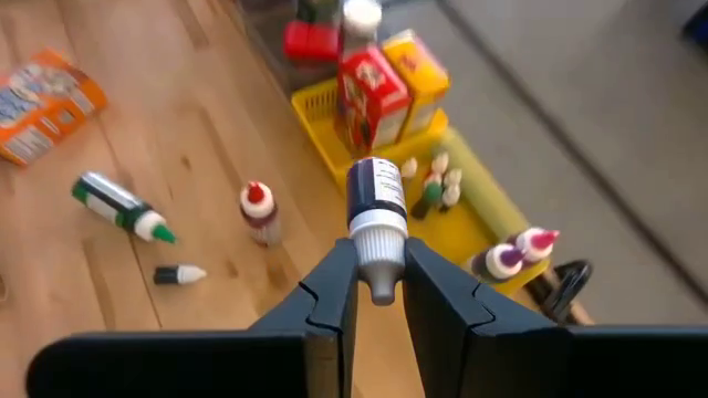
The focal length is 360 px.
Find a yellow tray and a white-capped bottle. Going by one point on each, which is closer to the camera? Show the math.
Yellow tray: at (333, 139), depth ≈ 45.6 cm
White-capped bottle: at (378, 212), depth ≈ 10.5 cm
Depths: 10.5 < 45.6
Closer: white-capped bottle
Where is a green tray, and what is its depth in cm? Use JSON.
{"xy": [487, 216], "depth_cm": 41.1}
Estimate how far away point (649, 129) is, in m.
1.684
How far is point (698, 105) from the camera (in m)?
1.785
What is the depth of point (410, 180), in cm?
43.6
